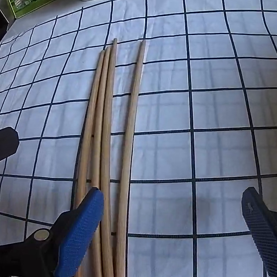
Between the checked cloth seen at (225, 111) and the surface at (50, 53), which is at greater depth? The surface at (50, 53)
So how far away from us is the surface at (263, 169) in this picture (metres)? 0.134 m
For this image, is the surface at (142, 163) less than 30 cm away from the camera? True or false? True
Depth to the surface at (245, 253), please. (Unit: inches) 4.5 in
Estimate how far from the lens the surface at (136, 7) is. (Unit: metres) 0.239 m
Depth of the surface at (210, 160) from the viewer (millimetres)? 148 mm
